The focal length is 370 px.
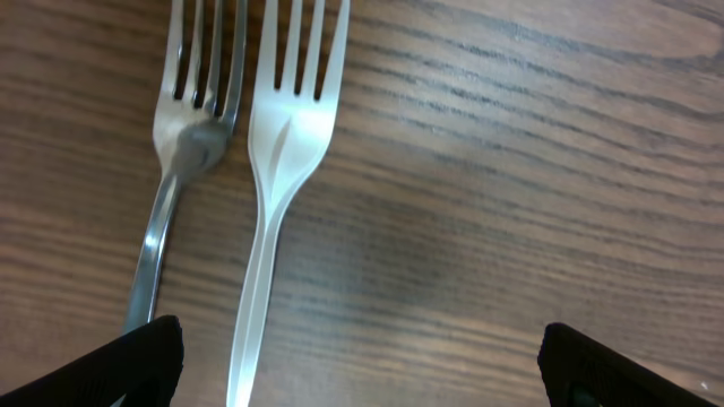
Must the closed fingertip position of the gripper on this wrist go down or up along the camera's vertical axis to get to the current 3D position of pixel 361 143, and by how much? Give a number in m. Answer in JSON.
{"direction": "up", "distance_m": 0.054}

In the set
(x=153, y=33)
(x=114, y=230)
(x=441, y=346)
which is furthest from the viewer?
(x=441, y=346)

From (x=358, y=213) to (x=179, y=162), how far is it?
0.06 metres

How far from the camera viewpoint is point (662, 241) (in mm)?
139

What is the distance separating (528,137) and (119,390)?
0.13 metres

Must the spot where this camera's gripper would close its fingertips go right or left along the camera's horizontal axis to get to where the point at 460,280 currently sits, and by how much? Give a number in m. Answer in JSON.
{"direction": "right", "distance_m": 0.039}

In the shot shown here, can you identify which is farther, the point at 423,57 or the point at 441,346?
the point at 441,346

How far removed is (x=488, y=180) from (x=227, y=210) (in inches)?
3.65

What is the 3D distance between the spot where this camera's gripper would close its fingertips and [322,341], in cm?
6.2

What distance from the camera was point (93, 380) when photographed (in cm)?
6.5

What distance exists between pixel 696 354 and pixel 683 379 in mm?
14

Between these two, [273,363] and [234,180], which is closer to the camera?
[234,180]

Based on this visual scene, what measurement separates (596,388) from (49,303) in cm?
18.3

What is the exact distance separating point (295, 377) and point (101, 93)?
0.13 metres

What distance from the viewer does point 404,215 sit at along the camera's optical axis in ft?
0.44

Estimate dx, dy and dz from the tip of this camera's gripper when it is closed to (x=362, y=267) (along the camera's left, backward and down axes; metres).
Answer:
(-0.001, -0.044, -0.010)

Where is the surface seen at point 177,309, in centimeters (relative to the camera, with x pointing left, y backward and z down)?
(7.3, -14.4, 4.1)

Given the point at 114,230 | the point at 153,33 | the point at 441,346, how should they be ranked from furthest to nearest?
the point at 441,346, the point at 114,230, the point at 153,33

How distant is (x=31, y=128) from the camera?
0.393ft

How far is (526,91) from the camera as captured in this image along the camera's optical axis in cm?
11.9

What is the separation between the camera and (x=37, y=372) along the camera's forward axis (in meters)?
0.15

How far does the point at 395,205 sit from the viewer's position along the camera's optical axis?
13.1cm

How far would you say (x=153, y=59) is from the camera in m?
0.11

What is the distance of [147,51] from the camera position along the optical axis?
0.11 meters

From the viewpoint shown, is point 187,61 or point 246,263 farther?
point 246,263

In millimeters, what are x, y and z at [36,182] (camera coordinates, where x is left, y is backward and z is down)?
(113, -126, -8)

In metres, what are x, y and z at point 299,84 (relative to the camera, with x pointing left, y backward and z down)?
(0.020, -0.116, -0.038)
